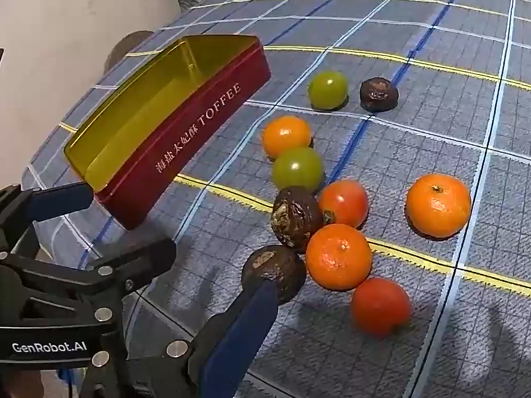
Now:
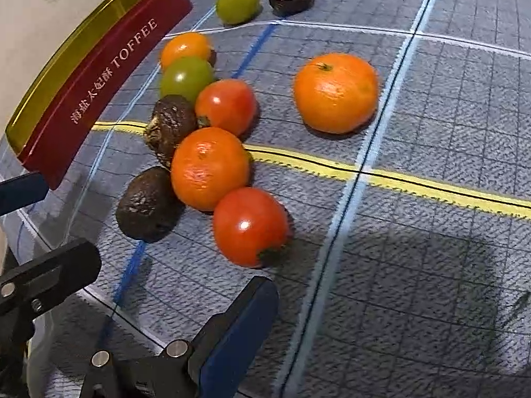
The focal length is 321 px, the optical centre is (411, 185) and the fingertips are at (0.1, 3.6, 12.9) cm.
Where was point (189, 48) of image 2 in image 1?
[293, 134]
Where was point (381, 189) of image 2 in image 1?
[472, 282]
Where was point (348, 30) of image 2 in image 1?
[433, 138]
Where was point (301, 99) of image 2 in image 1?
[413, 209]
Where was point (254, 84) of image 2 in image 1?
[357, 179]
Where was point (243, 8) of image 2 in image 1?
[335, 98]
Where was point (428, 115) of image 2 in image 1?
[502, 226]
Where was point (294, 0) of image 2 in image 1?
[384, 101]
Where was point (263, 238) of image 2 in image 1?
[395, 318]
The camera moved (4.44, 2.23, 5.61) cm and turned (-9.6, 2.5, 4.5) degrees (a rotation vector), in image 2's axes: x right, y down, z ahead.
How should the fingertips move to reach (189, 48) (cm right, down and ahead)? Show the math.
Same point in image 1: (293, 134)
Lens distortion: too large to triangulate
Depth ≈ 15.9 cm
Right of the camera ≈ -14.5 cm
Down from the camera ≈ -9.0 cm
Offset = (right, down, depth) - fingertips = (-14.5, -9.0, 15.9) - (0.1, 3.6, 12.9) = (-14.6, -12.6, 3.0) cm
Is that point where the fingertips would close? no
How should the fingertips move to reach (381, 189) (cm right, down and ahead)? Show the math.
Same point in image 1: (472, 282)
Lens distortion: small
Without the rotation = (472, 282) rotated by (9.6, -2.5, -4.5) degrees = (461, 221)
Shift in x = 461 - 381 = 80 px
Pixels from centre = 461 - 411 = 50 px
Depth = (focal length · move right - pixels from centre · move ahead) / shift = (321 · 4.44 - 50 · 5.61) / 80 = (1425.24 - 280.5) / 80 = 1144.74 / 80 = 14.3 cm
Right of the camera = (x - centre x) · depth / focal length = (381 - 411) · 14.3 / 321 = -1.3 cm
Down from the camera = (y - centre y) · depth / focal length = (189 - 185) · 14.3 / 321 = 0.2 cm
Offset = (right, down, depth) - fingertips = (-1.3, 0.2, 14.3) - (0.1, 3.6, 12.9) = (-1.4, -3.4, 1.4) cm
Is that point where the fingertips would close? no
